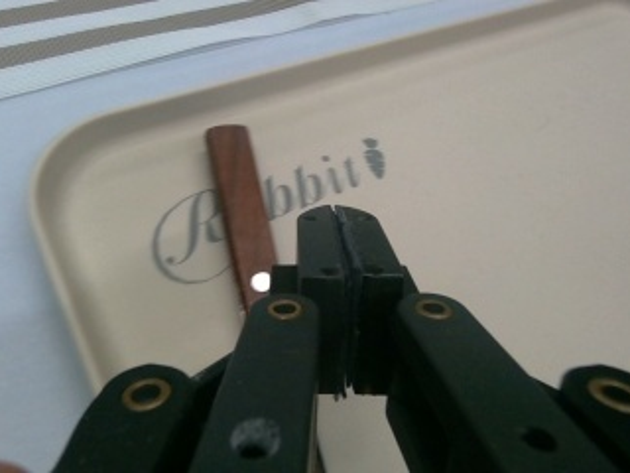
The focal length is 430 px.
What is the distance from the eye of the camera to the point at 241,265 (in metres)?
0.136

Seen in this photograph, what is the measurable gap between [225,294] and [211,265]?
0.011 meters

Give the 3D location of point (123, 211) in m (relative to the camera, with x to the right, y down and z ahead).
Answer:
(-0.065, -0.008, 0.141)

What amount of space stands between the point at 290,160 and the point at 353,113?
0.041 meters

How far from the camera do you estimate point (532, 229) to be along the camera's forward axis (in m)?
0.184

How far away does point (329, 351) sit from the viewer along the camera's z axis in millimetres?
79

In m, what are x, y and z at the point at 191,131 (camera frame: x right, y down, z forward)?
(-0.048, -0.041, 0.162)

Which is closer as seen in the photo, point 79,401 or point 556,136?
point 79,401

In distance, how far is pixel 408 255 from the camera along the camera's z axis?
16.3 cm

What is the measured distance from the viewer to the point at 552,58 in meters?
0.244

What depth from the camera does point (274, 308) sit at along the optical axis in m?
0.073

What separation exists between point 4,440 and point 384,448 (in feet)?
0.351

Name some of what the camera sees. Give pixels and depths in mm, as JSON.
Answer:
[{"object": "beige tray", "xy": [562, 148], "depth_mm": 212}, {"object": "brown stick", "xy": [239, 207], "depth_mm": 144}]

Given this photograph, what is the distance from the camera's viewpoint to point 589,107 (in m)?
0.232

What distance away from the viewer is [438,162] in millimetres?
188

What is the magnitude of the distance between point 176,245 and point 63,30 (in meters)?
0.114

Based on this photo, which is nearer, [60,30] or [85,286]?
[85,286]

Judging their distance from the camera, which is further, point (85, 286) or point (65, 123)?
point (65, 123)
